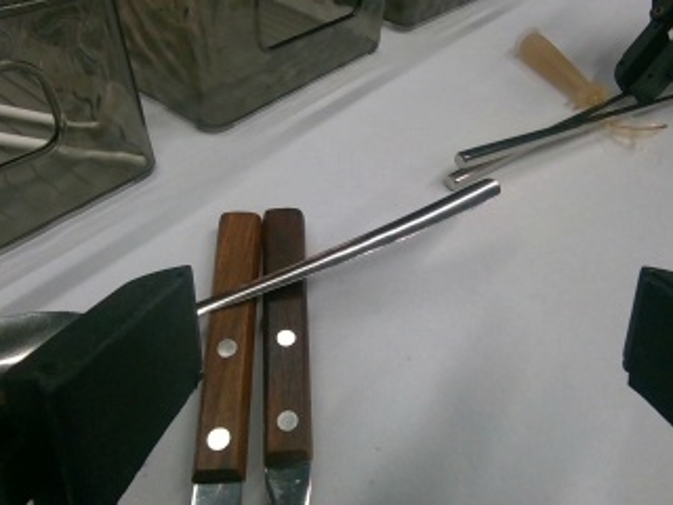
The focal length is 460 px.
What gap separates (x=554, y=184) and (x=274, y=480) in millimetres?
194

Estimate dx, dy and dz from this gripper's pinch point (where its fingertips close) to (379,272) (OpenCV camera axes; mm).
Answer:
(-1, 1, 70)

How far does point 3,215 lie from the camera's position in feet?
0.55

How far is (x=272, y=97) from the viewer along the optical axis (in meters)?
0.25

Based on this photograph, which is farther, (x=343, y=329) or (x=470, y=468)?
(x=343, y=329)

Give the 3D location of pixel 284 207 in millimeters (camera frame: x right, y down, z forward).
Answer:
(-22, -20, 204)

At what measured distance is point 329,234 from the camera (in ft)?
0.64

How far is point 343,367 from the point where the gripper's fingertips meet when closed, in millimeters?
55

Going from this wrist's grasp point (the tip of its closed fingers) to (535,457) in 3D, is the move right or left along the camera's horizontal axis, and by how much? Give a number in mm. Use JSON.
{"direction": "right", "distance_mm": 45}

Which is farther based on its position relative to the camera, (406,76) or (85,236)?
(406,76)

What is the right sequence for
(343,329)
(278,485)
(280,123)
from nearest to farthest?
(278,485) → (343,329) → (280,123)

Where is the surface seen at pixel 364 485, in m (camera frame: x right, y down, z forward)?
(0.008, 0.067, 0.131)

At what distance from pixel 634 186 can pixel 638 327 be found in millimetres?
196

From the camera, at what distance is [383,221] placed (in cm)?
20.2

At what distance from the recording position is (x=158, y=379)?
7.7cm

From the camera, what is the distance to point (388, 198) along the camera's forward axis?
0.21m

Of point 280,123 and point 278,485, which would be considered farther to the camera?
point 280,123

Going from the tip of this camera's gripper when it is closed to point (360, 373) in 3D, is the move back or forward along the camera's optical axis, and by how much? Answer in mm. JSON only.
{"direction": "forward", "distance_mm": 41}

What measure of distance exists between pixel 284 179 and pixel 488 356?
0.12 metres

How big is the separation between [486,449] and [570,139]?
197 mm

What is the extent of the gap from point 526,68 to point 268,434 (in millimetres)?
299

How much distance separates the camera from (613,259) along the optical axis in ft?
0.65

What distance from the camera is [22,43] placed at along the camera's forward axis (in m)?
0.14

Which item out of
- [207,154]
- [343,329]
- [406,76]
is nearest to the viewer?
[343,329]

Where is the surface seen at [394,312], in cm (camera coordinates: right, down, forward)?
(2.2, 2.3, 17.1)

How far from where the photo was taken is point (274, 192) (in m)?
0.21
